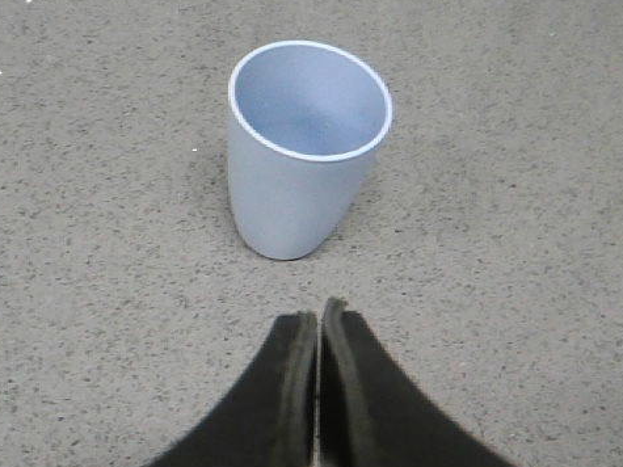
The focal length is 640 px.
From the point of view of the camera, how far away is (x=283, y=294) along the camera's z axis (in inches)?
14.04

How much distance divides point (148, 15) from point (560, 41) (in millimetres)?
336

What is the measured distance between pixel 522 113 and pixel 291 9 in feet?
0.638

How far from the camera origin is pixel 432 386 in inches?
13.44

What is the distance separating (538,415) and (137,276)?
22.4 cm

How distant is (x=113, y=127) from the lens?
1.315 feet

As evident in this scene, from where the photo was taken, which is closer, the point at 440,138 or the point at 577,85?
the point at 440,138

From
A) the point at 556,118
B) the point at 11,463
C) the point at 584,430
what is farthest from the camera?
the point at 556,118

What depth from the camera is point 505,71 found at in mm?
501

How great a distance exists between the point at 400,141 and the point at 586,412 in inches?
7.94

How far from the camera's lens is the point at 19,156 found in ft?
1.234

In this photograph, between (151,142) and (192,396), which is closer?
(192,396)

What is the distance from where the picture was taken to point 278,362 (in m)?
0.100

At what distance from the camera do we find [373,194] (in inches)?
16.05

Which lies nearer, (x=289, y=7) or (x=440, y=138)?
(x=440, y=138)

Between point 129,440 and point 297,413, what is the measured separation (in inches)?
9.38

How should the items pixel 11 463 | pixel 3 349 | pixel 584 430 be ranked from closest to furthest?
1. pixel 11 463
2. pixel 3 349
3. pixel 584 430

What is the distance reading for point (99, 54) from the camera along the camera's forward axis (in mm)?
434

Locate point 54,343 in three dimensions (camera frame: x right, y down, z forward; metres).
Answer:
(-0.125, 0.053, 0.319)

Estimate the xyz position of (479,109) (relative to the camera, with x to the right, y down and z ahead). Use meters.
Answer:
(0.124, -0.092, 0.471)

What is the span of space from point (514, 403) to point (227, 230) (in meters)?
0.183

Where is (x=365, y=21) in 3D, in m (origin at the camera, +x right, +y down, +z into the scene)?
(0.043, -0.169, 0.506)

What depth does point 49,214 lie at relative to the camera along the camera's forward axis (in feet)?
1.176
